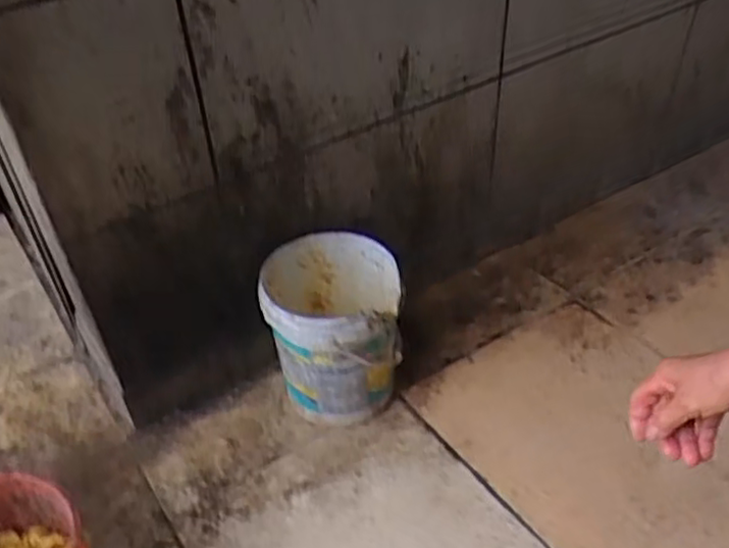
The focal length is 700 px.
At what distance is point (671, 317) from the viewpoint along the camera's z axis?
197.1 centimetres

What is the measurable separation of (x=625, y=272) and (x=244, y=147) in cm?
126.4

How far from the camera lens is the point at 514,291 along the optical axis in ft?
6.92

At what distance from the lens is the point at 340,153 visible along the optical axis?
166.3cm

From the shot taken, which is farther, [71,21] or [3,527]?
[3,527]

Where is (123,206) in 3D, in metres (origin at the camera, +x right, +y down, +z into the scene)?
(-0.489, -0.137, 1.404)

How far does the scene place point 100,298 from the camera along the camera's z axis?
1.52 meters

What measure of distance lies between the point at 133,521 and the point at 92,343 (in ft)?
1.65

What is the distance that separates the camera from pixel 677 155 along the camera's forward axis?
2676 mm

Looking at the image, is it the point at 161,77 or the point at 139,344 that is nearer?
the point at 161,77

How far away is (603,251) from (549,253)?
17.3 centimetres

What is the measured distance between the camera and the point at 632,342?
1897 mm

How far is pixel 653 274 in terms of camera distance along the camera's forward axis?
212.0cm

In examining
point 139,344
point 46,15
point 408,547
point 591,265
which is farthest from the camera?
point 591,265

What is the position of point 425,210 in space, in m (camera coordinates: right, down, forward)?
(0.180, -0.186, 2.091)

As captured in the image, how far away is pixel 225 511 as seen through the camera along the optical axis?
5.013 ft

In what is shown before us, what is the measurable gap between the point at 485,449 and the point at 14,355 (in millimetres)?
1352

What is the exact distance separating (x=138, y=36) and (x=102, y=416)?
3.382 ft

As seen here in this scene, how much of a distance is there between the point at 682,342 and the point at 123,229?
1.48 metres

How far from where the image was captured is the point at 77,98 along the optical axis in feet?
3.96

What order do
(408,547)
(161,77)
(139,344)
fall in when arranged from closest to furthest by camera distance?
(161,77) < (408,547) < (139,344)

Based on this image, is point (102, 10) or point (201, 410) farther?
point (201, 410)

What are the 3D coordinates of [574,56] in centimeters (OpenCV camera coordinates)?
(57.3, -59.3, 196.9)
